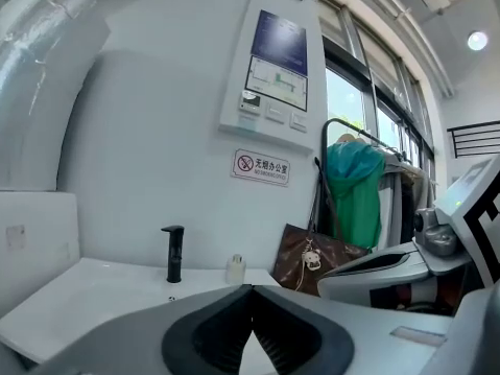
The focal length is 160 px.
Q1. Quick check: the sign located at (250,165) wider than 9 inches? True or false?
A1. false

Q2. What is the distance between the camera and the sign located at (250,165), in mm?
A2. ~605 millimeters

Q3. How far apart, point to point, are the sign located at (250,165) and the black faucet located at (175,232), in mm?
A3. ~368 millimeters

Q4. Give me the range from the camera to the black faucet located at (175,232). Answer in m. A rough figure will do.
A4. ~0.43 meters

